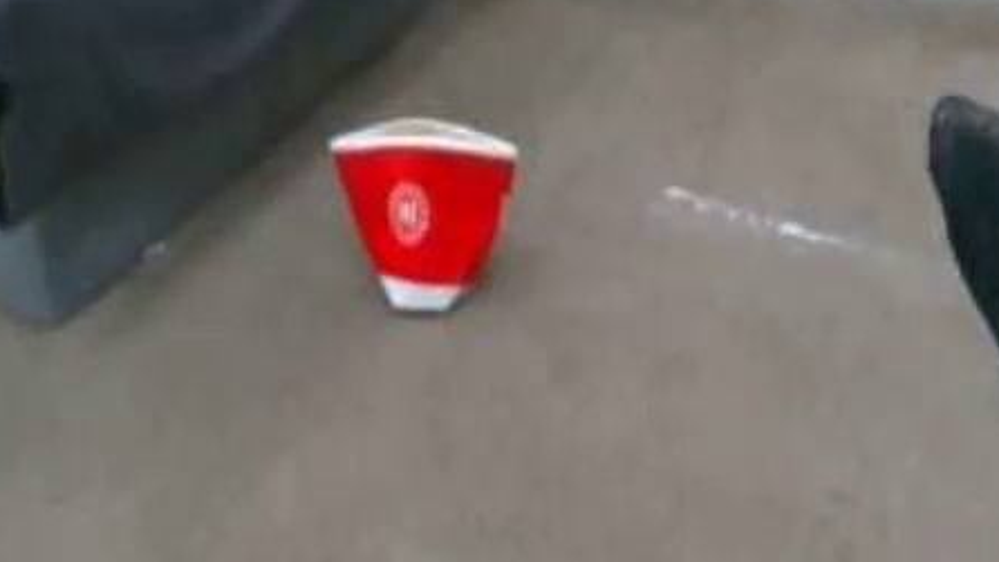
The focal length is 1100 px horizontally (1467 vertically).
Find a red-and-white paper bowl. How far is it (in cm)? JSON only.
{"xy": [426, 186], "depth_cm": 85.4}
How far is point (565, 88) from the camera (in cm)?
112.5
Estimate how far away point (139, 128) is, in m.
0.918
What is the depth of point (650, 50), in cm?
115.9
